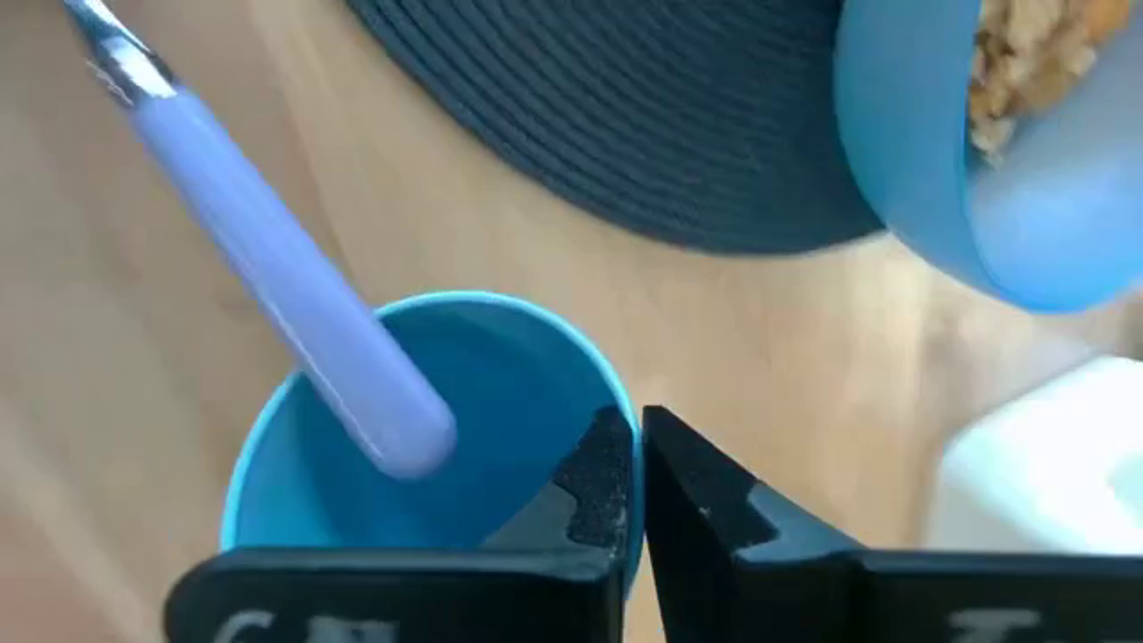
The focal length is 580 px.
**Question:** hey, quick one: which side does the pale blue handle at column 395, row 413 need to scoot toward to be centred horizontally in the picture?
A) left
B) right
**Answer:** B)

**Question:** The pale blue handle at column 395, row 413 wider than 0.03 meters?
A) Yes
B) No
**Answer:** B)

